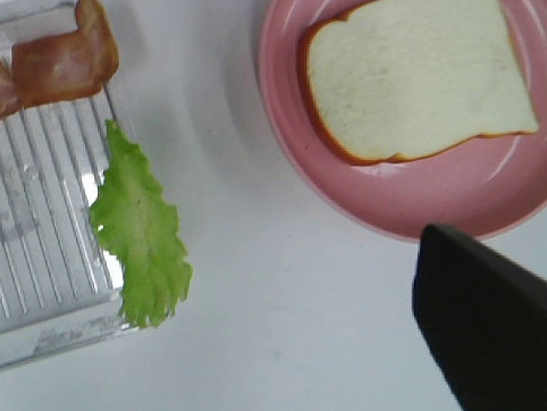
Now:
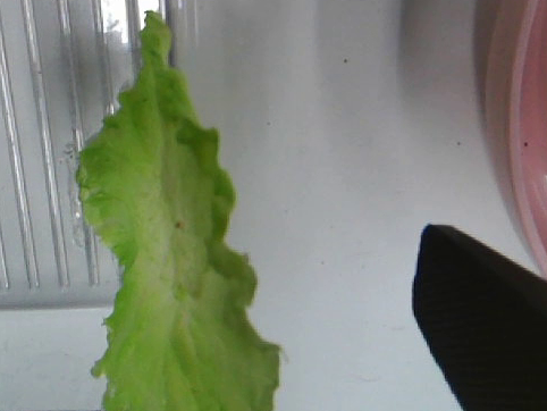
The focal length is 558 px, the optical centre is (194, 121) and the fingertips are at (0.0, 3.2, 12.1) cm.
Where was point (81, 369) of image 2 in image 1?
[112, 318]
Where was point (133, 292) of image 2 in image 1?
[129, 263]
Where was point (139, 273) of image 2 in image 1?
[132, 256]
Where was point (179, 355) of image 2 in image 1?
[153, 260]
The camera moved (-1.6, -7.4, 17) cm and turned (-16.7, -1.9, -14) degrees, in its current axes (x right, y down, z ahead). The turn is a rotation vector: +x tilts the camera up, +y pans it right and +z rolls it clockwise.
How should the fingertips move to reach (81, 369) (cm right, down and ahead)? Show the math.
Match in image 1: (112, 318)
Lens distortion: small
With the camera's turn undone = (112, 318) rotated by (16.7, 1.9, 14) degrees = (111, 127)
Parallax in y = 127 - 369 = -242 px
Pixels from centre = 127 - 121 = 6 px
Depth = (focal length * move down - pixels from centre * move ahead) / parallax = (558 * (-7.4) - 6 * 17) / (-242) = (-4129.2 - 102) / (-242) = -4231.2 / (-242) = 17.5 cm
Right of the camera = (x - centre x) * depth / focal length = (81 - 194) * 17.5 / 558 = -3.5 cm
Down from the camera = (y - centre y) * depth / focal length = (369 - 121) * 17.5 / 558 = 7.8 cm
From the fingertips = (right, down, depth) - fingertips = (-3.5, 7.8, 17.5) - (0.0, 3.2, 12.1) = (-3.5, 4.6, 5.4) cm
Between the fingers? no
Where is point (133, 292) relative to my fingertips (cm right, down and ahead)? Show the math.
Match in image 1: (129, 263)
Lens distortion: small
With the camera's turn undone = (129, 263) rotated by (16.7, 1.9, 14) degrees = (137, 82)
Parallax in y = 82 - 292 = -210 px
Pixels from centre = 82 - 121 = -39 px
Depth = (focal length * move down - pixels from centre * move ahead) / parallax = (558 * (-7.4) - (-39) * 17) / (-210) = (-4129.2 - (-663)) / (-210) = -3466.2 / (-210) = 16.5 cm
Right of the camera = (x - centre x) * depth / focal length = (133 - 194) * 16.5 / 558 = -1.8 cm
Down from the camera = (y - centre y) * depth / focal length = (292 - 121) * 16.5 / 558 = 5.1 cm
From the fingertips = (right, down, depth) - fingertips = (-1.8, 5.1, 16.5) - (0.0, 3.2, 12.1) = (-1.8, 1.9, 4.4) cm
Between the fingers? no
